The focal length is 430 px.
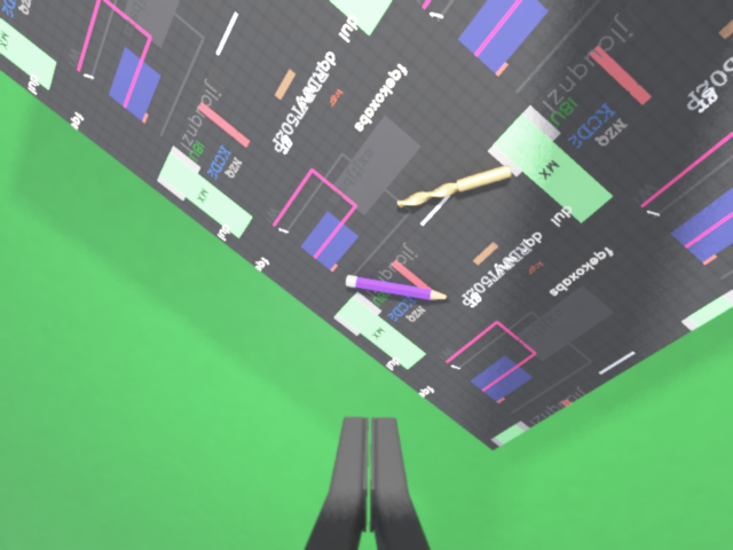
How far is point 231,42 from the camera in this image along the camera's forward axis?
0.31 meters

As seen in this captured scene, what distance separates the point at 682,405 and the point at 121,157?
154.9 cm

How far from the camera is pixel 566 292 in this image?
34.0 cm

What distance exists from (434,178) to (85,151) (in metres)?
1.44

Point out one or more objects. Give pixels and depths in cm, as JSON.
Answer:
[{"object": "pencil", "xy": [393, 288], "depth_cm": 36.5}]

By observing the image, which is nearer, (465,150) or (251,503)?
(465,150)

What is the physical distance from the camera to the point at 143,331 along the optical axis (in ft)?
5.50

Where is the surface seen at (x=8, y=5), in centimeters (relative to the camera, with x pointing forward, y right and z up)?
(34.0, -28.4, 21.4)

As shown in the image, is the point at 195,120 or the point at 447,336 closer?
the point at 195,120

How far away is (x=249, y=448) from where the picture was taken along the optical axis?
1.86 metres

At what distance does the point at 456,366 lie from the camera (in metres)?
0.40

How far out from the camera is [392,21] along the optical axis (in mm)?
283

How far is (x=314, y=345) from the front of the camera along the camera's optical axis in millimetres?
1507

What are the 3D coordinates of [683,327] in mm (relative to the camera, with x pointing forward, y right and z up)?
(331, 245, -40)

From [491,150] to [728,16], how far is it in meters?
0.14

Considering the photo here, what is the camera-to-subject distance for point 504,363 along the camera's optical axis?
1.260 ft

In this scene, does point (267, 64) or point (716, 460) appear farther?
point (716, 460)

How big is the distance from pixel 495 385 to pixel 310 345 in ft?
3.83
